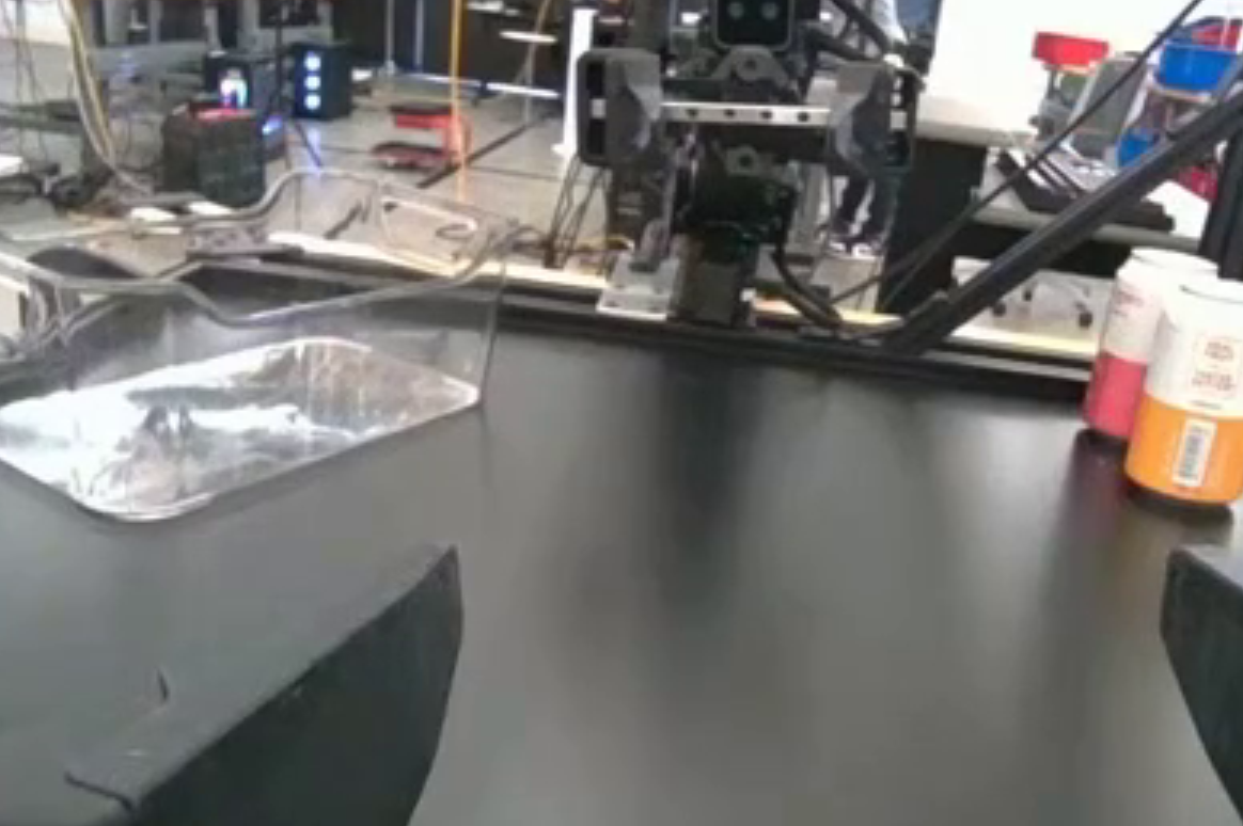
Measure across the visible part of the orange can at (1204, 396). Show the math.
True size ≈ 13.5 cm
Edges: (1182, 501), (1230, 282)
Size in pixels = √((1230 − 1182)² + (501 − 282)²) = 224 px
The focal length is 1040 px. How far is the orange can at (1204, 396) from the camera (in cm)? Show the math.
Depth = focal length × true size / size in pixels = 1040 × 13.5 / 224 = 62.7 cm
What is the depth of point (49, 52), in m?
3.80
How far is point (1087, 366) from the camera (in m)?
0.85
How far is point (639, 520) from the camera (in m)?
0.52
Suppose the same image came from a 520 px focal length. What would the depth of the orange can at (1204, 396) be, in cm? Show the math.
Depth = focal length × true size / size in pixels = 520 × 13.5 / 224 = 31.3 cm
